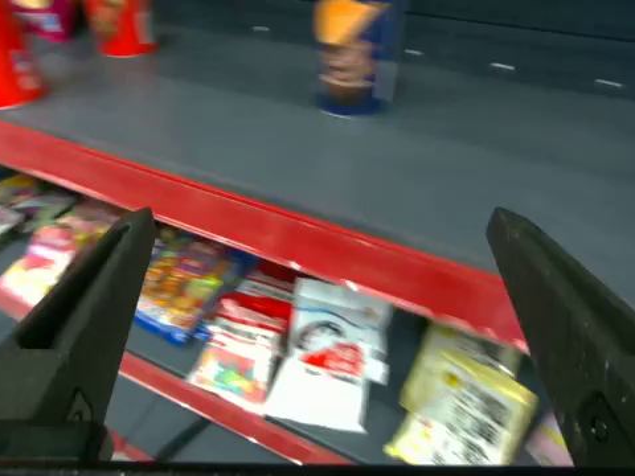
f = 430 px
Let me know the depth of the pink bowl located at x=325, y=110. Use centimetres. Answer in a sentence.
There isn't a pink bowl in this view.

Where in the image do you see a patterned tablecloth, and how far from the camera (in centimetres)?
There isn't a patterned tablecloth in this view.

Is the point at x=451, y=97 located more distant from the camera compared to the grey shelf board located at x=499, y=158?
Yes.

